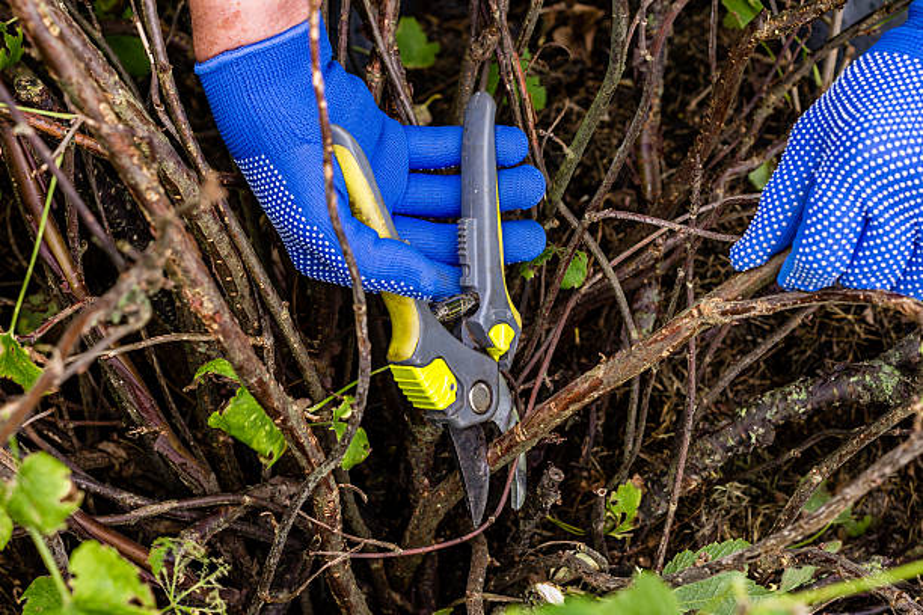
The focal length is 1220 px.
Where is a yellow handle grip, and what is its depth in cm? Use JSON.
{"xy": [385, 229], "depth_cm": 59.6}
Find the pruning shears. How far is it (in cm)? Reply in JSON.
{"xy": [477, 333], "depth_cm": 61.7}
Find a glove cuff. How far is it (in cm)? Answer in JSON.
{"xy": [266, 92], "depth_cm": 58.0}
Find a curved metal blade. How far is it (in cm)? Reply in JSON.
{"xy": [505, 425], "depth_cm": 62.8}
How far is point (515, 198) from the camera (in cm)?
63.7
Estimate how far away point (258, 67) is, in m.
0.578
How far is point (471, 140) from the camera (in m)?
0.620
